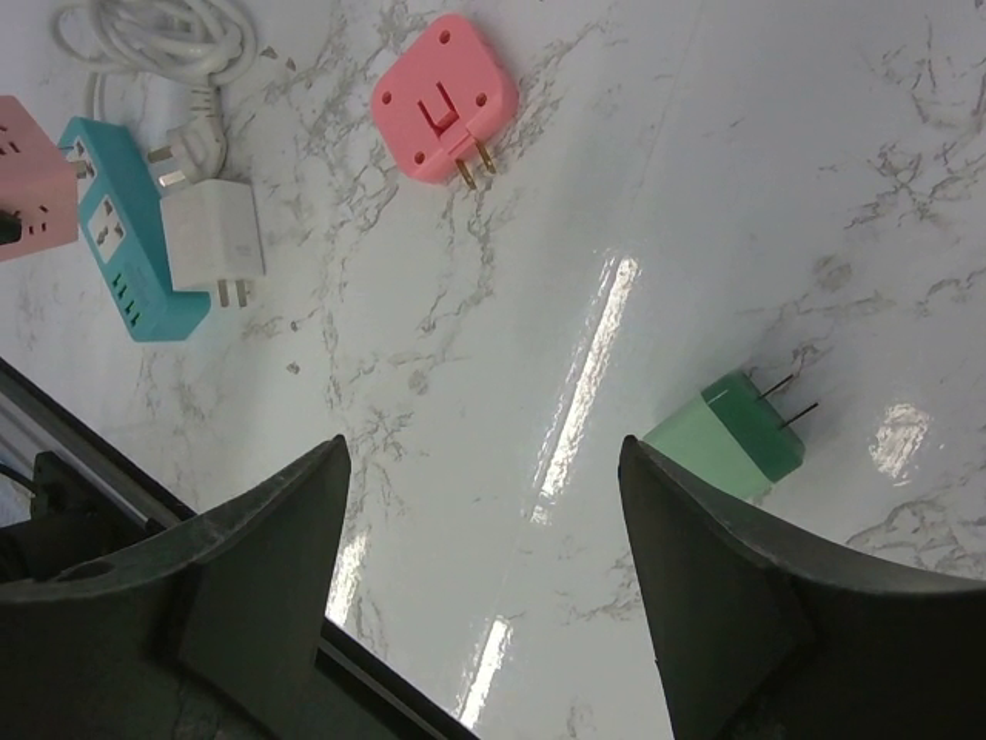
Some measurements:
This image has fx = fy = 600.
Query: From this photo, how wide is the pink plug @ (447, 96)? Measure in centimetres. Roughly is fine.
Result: It measures about 7 centimetres.
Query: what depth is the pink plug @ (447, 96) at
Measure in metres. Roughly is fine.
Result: Roughly 0.28 metres.
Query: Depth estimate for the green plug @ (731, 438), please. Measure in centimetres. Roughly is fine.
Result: Maybe 22 centimetres.
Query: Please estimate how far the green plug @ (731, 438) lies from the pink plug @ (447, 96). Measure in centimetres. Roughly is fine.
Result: That's roughly 19 centimetres.
